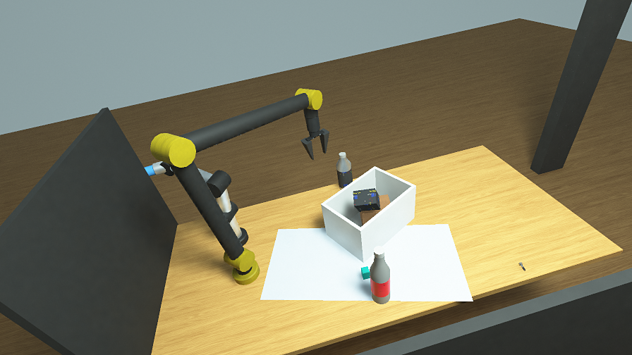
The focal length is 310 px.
Measured from the camera, the bottle near x=379, y=277 is 35.2 in away.
Between the bottle near x=379, y=277 and the box near x=366, y=200, the distance is 11.5 in.
The real-world distance between point x=236, y=271 and point x=341, y=212 is approximately 17.8 in.
Comparing point x=39, y=231 and point x=525, y=270, the smaller distance from the camera belongs to point x=39, y=231.
